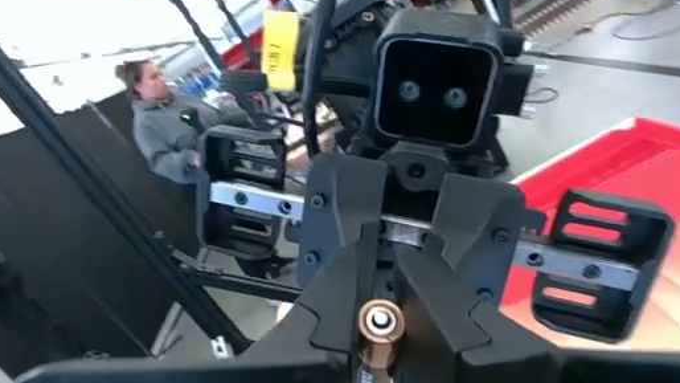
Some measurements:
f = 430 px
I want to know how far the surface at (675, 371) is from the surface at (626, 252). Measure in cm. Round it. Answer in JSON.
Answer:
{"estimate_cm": 15}
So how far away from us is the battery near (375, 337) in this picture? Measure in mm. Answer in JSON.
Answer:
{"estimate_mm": 87}
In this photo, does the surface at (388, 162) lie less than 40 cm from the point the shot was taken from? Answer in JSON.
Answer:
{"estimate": true}
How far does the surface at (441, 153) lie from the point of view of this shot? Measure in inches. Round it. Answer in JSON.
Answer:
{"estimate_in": 7}
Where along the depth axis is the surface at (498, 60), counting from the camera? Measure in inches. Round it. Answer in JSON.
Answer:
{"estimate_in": 6}
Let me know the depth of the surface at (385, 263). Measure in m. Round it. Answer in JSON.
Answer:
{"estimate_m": 0.16}
